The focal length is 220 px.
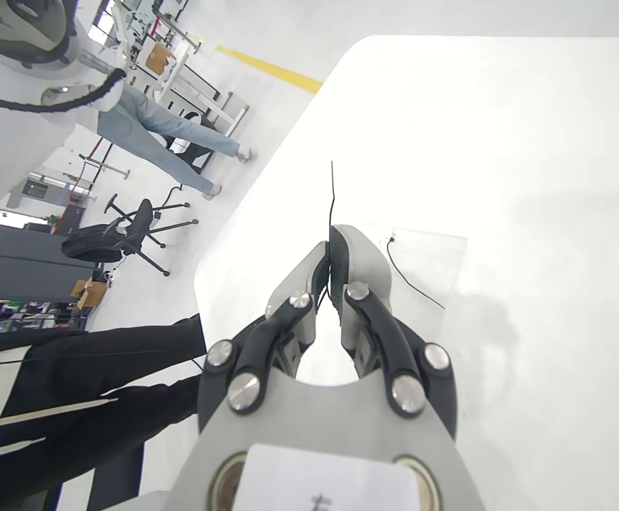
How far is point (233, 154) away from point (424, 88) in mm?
2022

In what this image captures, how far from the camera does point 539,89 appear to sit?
201 millimetres

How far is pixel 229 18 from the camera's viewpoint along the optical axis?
12.098 feet

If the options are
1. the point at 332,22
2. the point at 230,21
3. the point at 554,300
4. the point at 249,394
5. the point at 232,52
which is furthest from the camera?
the point at 230,21

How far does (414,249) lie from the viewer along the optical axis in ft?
0.72

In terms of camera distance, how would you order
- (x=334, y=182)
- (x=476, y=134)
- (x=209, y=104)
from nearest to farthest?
(x=476, y=134), (x=334, y=182), (x=209, y=104)

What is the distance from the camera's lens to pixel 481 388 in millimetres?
161

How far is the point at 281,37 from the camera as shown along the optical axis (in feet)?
7.65

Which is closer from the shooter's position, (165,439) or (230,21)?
(165,439)

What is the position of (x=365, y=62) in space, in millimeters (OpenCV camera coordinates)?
(62, -295, 360)

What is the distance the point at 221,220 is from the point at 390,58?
6.349 ft

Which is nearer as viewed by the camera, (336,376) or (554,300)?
(554,300)

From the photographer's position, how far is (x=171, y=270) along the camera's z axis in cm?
226.5

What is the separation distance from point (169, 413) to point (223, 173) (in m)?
2.00

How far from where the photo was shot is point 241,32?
3.16 m

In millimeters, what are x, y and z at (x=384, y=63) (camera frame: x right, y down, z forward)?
(87, -271, 333)

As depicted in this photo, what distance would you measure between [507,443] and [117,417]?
93.3 centimetres

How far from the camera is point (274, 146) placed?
1.77 meters

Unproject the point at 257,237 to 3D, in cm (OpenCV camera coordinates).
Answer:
(-12.8, -0.2, 38.9)

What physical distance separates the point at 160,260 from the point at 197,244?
831 millimetres

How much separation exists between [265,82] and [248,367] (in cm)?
281.1

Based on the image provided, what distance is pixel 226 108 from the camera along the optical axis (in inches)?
105.07

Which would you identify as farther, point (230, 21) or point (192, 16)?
point (192, 16)
